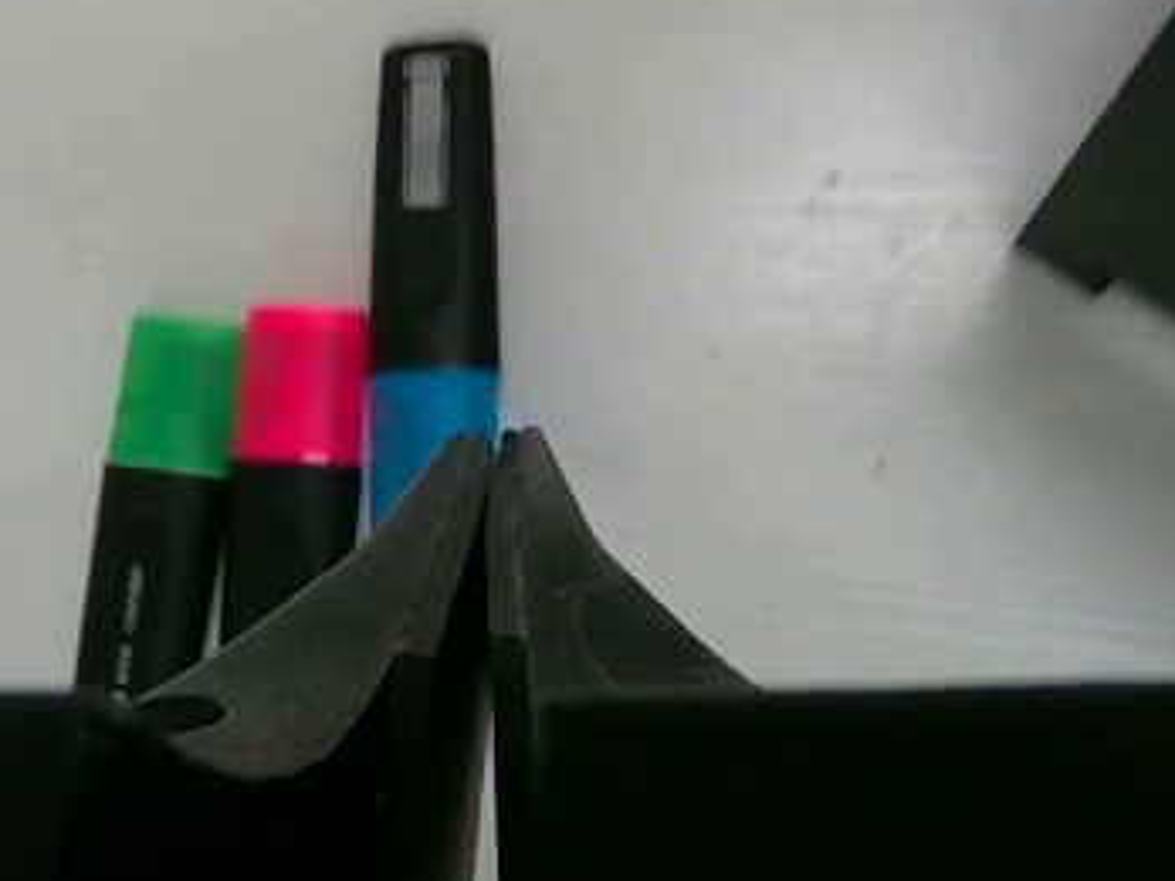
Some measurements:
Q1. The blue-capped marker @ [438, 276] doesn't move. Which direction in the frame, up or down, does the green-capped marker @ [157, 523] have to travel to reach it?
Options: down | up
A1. up

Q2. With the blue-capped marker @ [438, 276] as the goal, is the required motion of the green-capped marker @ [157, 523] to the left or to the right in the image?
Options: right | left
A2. right

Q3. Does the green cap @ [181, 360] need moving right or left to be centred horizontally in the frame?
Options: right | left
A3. right

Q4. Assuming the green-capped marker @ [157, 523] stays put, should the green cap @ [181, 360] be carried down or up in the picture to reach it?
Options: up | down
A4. down

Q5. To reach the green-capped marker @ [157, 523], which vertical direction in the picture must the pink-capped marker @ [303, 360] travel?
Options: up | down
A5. down

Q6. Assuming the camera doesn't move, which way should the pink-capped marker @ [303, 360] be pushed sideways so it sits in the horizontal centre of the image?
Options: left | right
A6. right

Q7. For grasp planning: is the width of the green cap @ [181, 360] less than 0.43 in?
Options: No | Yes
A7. No

